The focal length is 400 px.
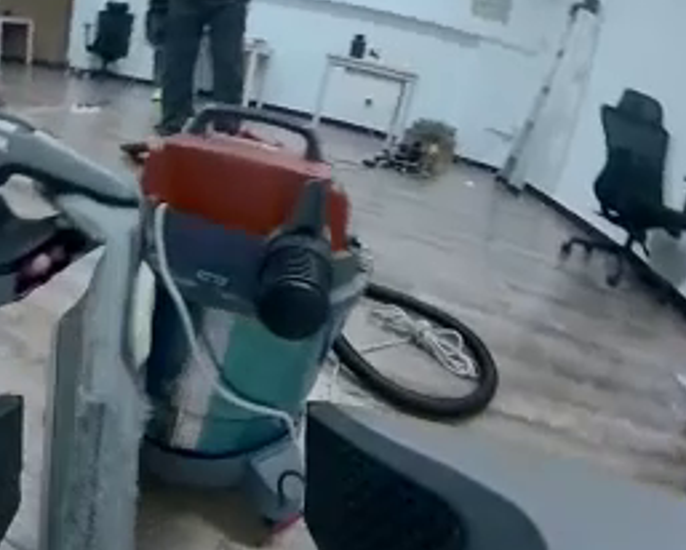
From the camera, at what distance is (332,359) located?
2.844ft

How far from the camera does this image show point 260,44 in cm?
424.2

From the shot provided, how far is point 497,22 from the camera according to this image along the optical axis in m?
4.57

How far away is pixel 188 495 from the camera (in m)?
0.50

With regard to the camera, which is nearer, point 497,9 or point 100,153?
point 100,153

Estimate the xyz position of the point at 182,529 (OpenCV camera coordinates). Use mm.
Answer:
(-172, 334, 454)

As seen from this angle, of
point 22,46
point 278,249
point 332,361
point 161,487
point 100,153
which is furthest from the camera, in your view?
point 22,46

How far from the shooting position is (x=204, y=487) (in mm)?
520

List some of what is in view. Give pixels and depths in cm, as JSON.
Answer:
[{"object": "black hose coil", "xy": [417, 359], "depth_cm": 100.6}, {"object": "vacuum", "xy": [244, 289], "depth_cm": 35.4}]

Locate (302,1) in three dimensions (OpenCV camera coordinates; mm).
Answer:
(-252, -3331, 4351)

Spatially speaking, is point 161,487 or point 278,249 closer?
point 278,249

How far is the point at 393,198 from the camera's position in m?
2.44

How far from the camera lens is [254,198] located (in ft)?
1.14

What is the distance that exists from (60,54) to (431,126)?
17.202 feet

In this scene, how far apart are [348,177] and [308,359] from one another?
2.21m

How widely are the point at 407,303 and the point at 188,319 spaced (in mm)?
871

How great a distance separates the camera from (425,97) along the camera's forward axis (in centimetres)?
500.3

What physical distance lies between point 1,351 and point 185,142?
1.731ft
